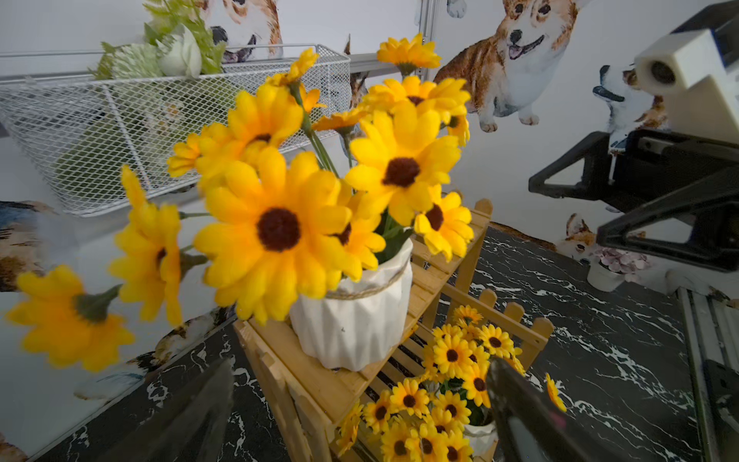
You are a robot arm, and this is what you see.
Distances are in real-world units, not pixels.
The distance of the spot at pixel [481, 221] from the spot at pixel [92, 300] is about 337 millimetres.
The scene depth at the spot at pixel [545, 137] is 662 millimetres.
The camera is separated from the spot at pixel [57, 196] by 234 millimetres.
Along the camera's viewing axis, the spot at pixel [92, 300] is 91 millimetres out.
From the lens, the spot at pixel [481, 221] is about 321 millimetres away.
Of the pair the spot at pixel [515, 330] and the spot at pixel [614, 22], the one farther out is the spot at pixel [614, 22].
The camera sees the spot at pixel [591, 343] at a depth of 493 millimetres.
